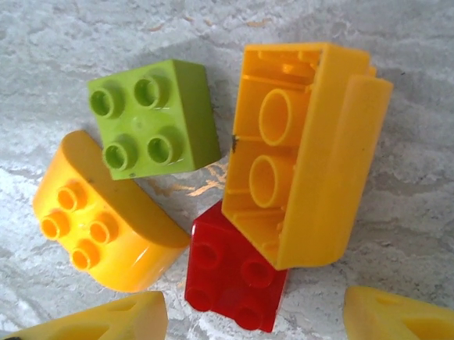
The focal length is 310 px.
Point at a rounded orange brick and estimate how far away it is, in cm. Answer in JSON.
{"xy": [101, 226], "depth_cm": 10.1}
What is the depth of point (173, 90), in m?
0.084
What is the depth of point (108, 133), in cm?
9.5
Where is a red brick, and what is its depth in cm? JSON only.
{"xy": [234, 277], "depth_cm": 9.3}
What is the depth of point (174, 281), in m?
0.128
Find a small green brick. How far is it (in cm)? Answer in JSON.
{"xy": [156, 117], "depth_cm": 8.8}
